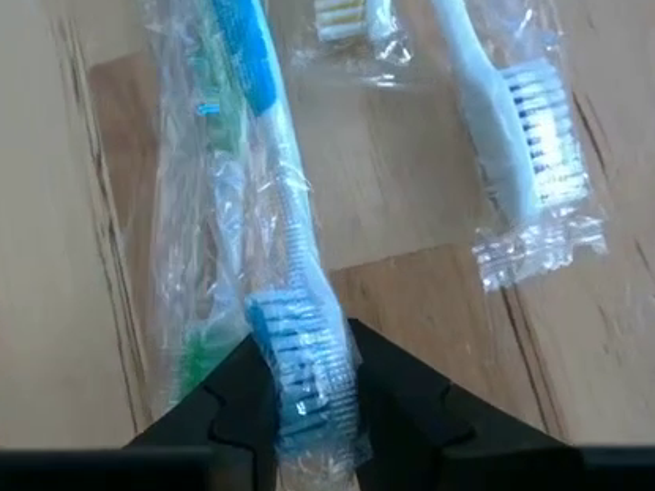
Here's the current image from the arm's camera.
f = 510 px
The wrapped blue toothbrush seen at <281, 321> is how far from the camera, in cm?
Around 8.8 centimeters

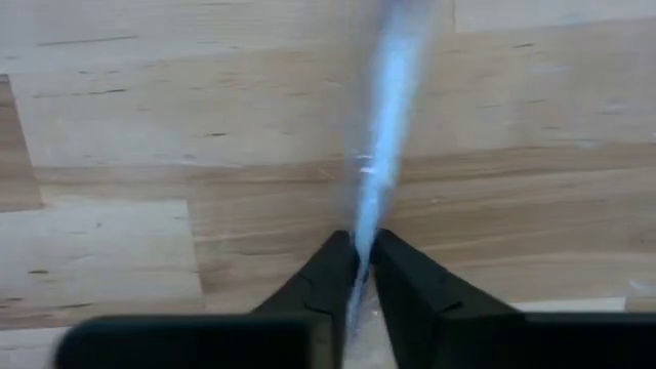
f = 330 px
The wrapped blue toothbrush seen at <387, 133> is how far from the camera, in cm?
Around 8.7 centimeters

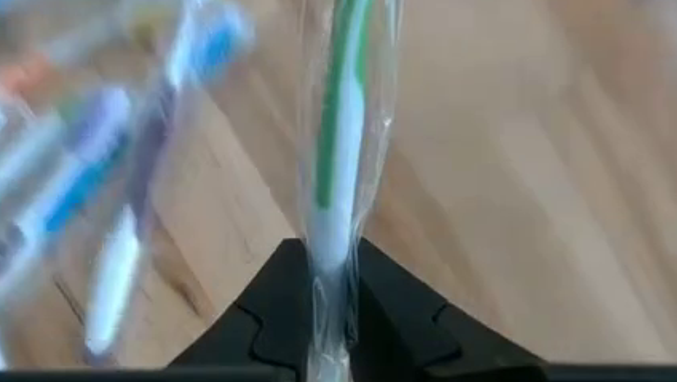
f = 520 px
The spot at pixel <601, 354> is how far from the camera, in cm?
Around 21.1 centimeters

